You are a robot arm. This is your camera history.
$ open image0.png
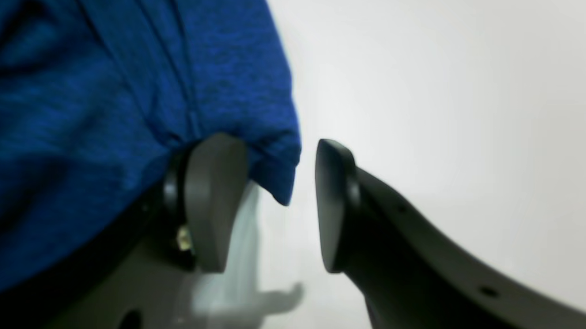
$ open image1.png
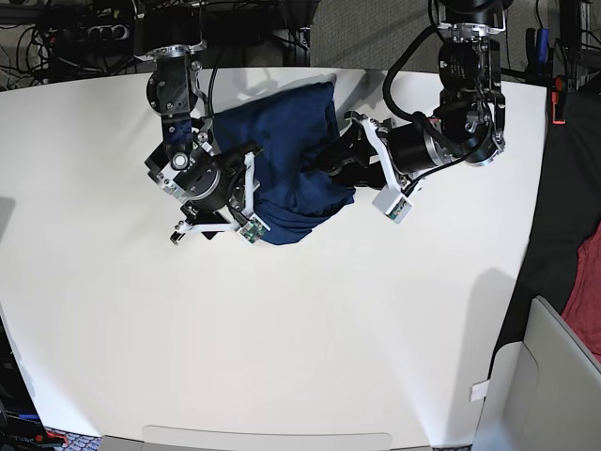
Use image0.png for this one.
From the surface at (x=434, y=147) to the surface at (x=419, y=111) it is 2.2cm.
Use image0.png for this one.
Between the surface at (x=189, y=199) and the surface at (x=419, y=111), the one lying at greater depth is the surface at (x=419, y=111).
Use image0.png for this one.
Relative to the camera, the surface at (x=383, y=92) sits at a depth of 16.6cm.
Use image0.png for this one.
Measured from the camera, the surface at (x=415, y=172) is 17.5cm away.
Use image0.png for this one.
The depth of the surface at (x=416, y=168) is 17.5cm.
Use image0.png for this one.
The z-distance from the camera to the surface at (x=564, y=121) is 22.2cm.
